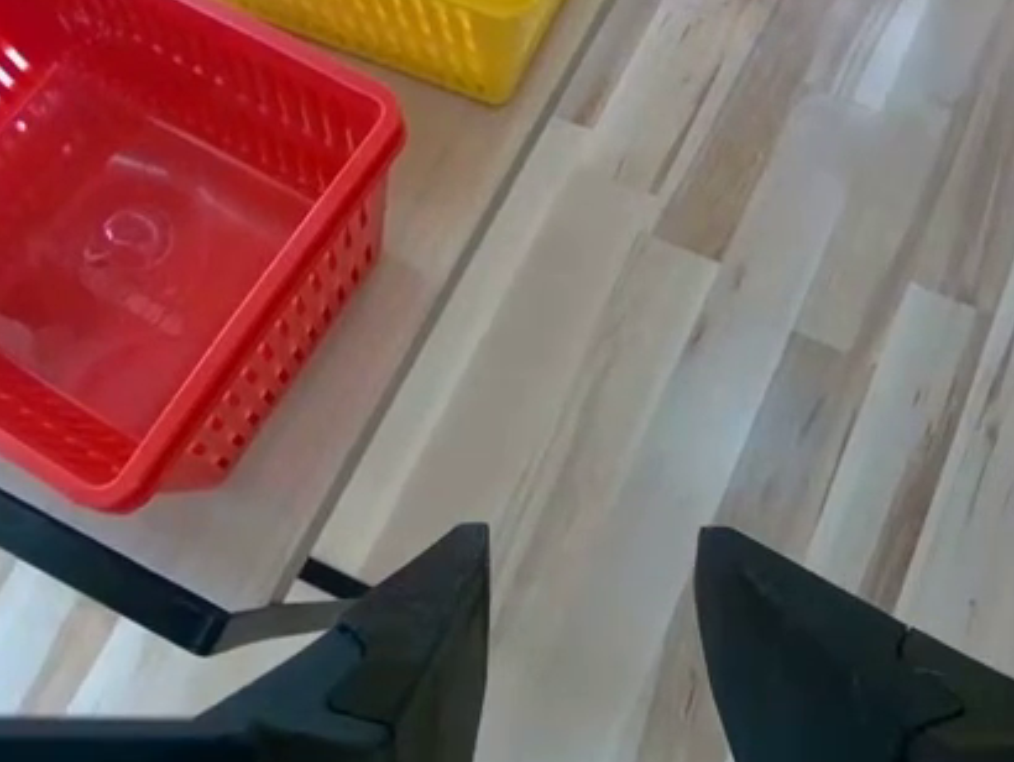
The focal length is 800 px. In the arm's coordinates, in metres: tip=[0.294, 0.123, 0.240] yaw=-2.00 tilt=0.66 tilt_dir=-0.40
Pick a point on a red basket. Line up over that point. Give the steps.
Red basket: at (65, 166)
Spot straight below the gripper: (578, 649)
Gap right in the picture ≈ -0.161 m
Gap up in the picture ≈ 0.140 m
Picture right, in the arm's axes = (cos(yaw), sin(yaw)) = (cos(-2.00), sin(-2.00)) = (-0.416, -0.909)
Picture up, in the arm's axes = (-sin(yaw), cos(yaw)) = (0.909, -0.416)
Move = gap right * picture right + gap up * picture up = -0.161 * (-0.416, -0.909) + 0.140 * (0.909, -0.416) = (0.194, 0.088) m
Target = tip + move = (0.294, 0.123) + (0.194, 0.088) = (0.488, 0.211) m
Length of the move = sqrt(0.194^2 + 0.088^2) = 0.213 m
Lined up to begin with (within 0.02 m)? 0.213 >= 0.02, so no
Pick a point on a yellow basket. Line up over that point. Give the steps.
Yellow basket: at (448, 25)
Spot straight below the gripper: (578, 649)
Gap right in the picture ≈ -0.036 m
Gap up in the picture ≈ 0.165 m
Picture right, in the arm's axes = (cos(yaw), sin(yaw)) = (cos(-2.00), sin(-2.00)) = (-0.416, -0.909)
Picture up, in the arm's axes = (-sin(yaw), cos(yaw)) = (0.909, -0.416)
Move = gap right * picture right + gap up * picture up = -0.036 * (-0.416, -0.909) + 0.165 * (0.909, -0.416) = (0.165, -0.036) m
Target = tip + move = (0.294, 0.123) + (0.165, -0.036) = (0.459, 0.087) m
Length of the move = sqrt(0.165^2 + (-0.036)^2) = 0.169 m
Lined up to begin with (within 0.02 m)? 0.169 >= 0.02, so no
